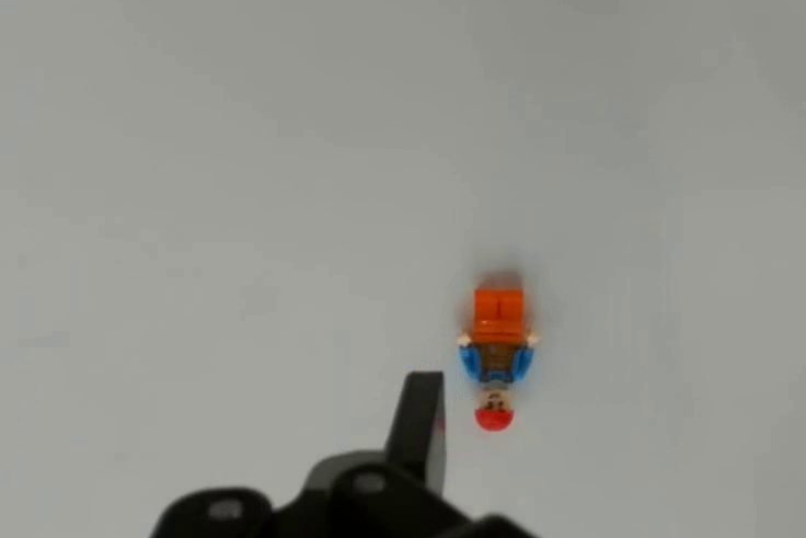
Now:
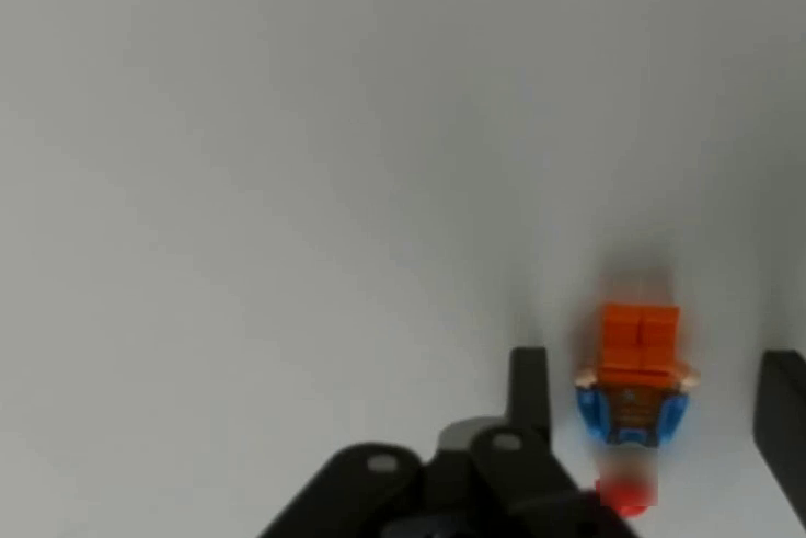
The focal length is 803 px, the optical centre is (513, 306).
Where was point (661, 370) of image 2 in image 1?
[514, 332]
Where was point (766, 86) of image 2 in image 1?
[574, 145]
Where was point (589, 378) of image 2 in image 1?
[466, 340]
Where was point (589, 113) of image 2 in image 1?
[460, 166]
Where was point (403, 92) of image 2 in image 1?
[337, 157]
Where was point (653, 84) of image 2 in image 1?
[501, 147]
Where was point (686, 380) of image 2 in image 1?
[530, 338]
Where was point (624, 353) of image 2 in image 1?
[489, 322]
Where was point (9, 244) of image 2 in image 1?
[73, 267]
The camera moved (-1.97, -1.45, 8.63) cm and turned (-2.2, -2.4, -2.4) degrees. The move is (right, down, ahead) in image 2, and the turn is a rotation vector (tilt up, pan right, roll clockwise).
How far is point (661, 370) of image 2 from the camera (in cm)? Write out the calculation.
Same point in image 1: (514, 332)
Lens distortion: small
Without the rotation = (514, 332) rotated by (2.2, 2.4, 2.4) degrees = (547, 302)
Disparity in x = 547 − 661 = -114 px
Pixels from centre = 547 − 513 = 34 px
Depth = (focal length × move right − pixels from centre × move ahead) / disparity = (803 × (-1.97) − 34 × 8.63) / (-114) = (-1581.91 − 293.42) / (-114) = -1875.33 / (-114) = 16.5 cm
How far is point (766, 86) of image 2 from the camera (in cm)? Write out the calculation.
Same point in image 1: (574, 145)
Lens distortion: small
Without the rotation = (574, 145) rotated by (2.2, 2.4, 2.4) degrees = (616, 115)
Disparity in x = 616 − 766 = -150 px
Pixels from centre = 616 − 513 = 103 px
Depth = (focal length × move right − pixels from centre × move ahead) / disparity = (803 × (-1.97) − 103 × 8.63) / (-150) = (-1581.91 − 888.89) / (-150) = -2470.8 / (-150) = 16.5 cm
